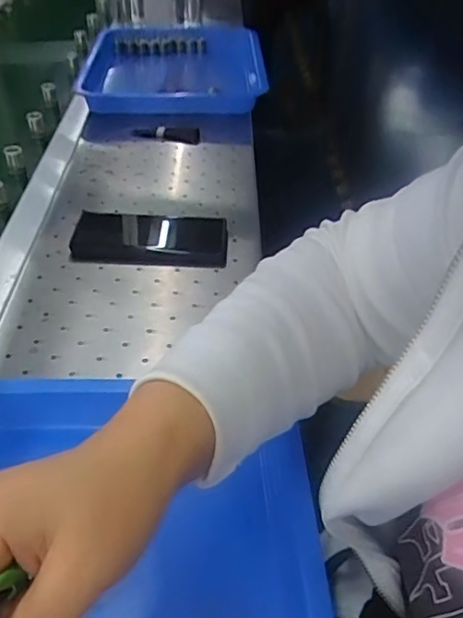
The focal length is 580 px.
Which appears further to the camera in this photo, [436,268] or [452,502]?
[436,268]

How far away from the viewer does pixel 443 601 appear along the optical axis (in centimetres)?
23.9

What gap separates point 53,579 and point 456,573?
16.5cm

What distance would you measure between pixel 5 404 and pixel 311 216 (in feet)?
7.526

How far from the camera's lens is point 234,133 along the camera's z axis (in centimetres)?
91.7

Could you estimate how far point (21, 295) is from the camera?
53.9cm

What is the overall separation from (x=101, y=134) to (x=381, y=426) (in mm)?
743

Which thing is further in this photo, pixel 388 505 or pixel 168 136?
pixel 168 136

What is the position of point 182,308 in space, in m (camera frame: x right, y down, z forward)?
(-0.047, 0.002, 0.546)

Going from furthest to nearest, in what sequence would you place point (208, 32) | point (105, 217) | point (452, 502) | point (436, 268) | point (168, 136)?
1. point (208, 32)
2. point (168, 136)
3. point (105, 217)
4. point (436, 268)
5. point (452, 502)

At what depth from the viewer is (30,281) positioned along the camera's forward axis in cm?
55.7

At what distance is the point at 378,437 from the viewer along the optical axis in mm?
256

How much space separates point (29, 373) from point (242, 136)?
0.573m

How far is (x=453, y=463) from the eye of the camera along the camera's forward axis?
231 millimetres

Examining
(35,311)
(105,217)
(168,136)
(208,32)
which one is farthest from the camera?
(208,32)

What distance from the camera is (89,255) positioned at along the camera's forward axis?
615 mm

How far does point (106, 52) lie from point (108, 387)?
876 millimetres

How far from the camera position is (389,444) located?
25.1 centimetres

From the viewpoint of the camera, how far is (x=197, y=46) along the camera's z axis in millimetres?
1164

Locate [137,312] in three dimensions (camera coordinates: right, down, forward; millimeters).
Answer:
(-88, 5, 536)

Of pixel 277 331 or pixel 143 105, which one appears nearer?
pixel 277 331

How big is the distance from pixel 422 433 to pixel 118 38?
1.128 metres

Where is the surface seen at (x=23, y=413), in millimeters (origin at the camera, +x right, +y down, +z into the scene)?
(-153, 77, 407)
